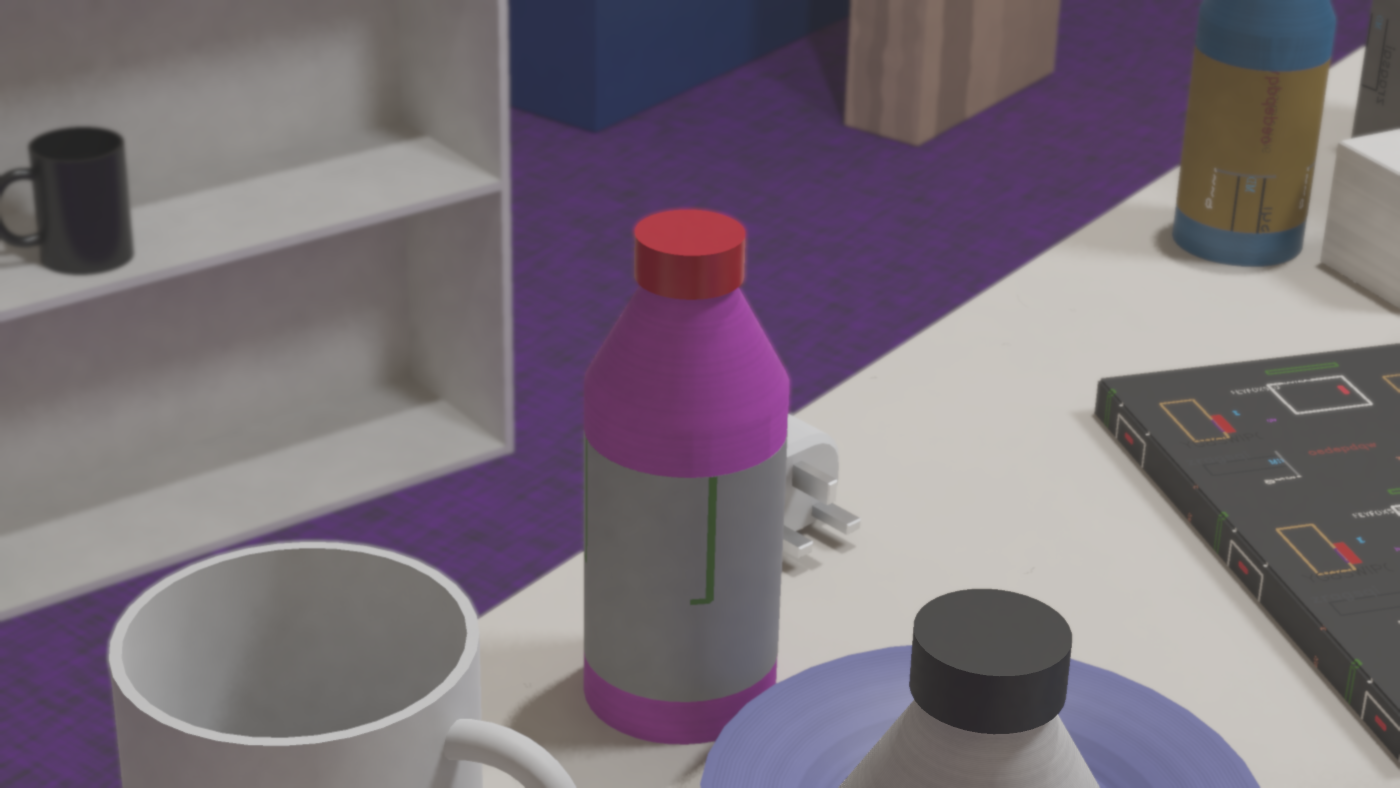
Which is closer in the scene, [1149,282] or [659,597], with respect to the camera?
[659,597]

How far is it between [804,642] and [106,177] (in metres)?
1.242

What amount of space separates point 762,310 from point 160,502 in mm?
655

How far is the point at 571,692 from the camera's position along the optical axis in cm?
74.4

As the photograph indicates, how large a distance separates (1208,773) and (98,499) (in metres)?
1.564

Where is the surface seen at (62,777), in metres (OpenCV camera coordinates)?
(-0.453, 0.273, 1.793)

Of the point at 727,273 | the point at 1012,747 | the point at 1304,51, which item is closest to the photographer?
the point at 1012,747

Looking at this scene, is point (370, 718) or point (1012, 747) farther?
point (370, 718)

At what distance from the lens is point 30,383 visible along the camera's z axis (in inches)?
82.19

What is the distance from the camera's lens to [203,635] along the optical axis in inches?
25.85

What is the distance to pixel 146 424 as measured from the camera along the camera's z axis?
2173 mm

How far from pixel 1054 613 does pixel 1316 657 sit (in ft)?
1.013

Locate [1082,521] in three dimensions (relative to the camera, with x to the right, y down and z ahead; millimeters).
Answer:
(127, 42, 838)

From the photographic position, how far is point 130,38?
6.623 ft

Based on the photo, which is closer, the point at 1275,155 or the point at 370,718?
the point at 370,718

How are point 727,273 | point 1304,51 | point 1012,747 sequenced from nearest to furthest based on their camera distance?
point 1012,747, point 727,273, point 1304,51

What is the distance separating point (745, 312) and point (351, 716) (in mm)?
153

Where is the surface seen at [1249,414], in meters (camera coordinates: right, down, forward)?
(0.191, 0.007, 0.877)

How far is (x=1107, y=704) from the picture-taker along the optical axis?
2.374 feet

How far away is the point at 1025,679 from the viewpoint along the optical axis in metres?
0.464

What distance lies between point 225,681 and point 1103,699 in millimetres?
249

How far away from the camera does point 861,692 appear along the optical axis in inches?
28.62

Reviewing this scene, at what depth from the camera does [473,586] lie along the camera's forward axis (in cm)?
202.8
